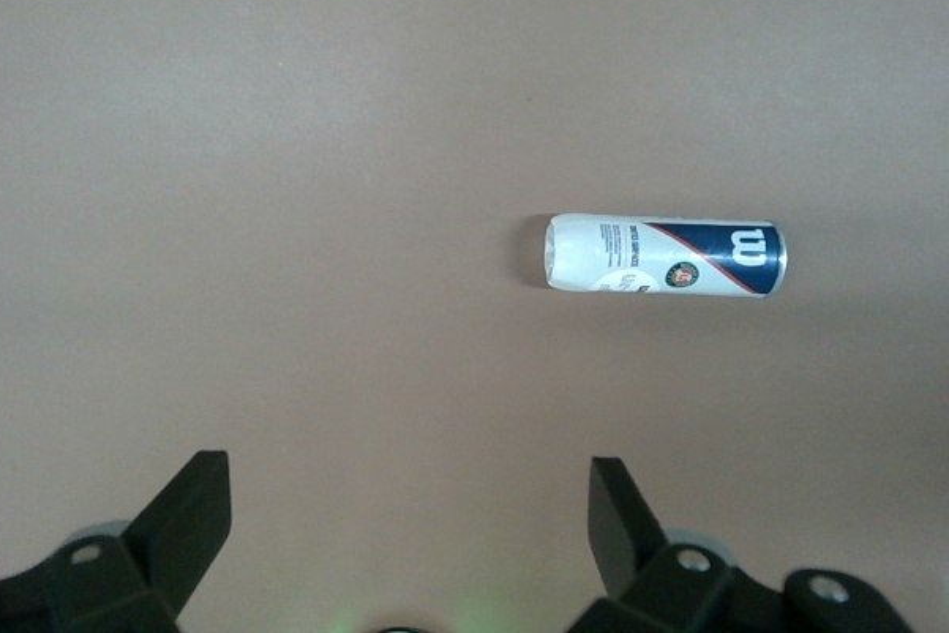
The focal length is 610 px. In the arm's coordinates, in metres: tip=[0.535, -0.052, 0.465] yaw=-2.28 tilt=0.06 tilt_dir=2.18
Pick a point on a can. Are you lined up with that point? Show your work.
Can: at (596, 253)
Spot straight below the gripper: (445, 255)
Gap right in the image ≈ 0.138 m
Gap up in the image ≈ 0.009 m
Image right, in the arm's axes = (cos(yaw), sin(yaw)) = (cos(-2.28), sin(-2.28)) = (-0.651, -0.759)
Image up, in the arm's axes = (-sin(yaw), cos(yaw)) = (0.759, -0.651)
Move = gap right * image right + gap up * image up = 0.138 * (-0.651, -0.759) + 0.009 * (0.759, -0.651) = (-0.083, -0.111) m
Goal = tip + move = (0.535, -0.052) + (-0.083, -0.111) = (0.452, -0.163) m
Length of the move = sqrt((-0.083)^2 + (-0.111)^2) = 0.139 m
Lined up (within 0.02 m)? 0.139 >= 0.02, so no
